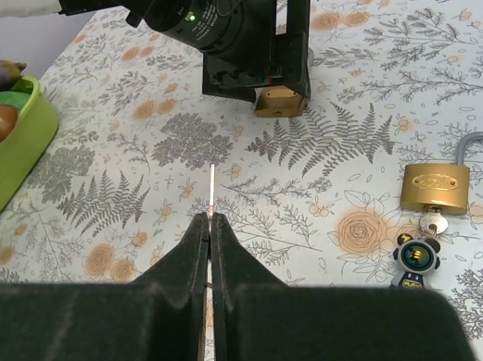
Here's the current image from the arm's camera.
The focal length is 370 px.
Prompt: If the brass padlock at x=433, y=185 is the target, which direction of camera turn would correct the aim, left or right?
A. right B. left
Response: A.

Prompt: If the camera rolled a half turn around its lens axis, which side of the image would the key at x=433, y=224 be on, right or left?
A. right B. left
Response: B.

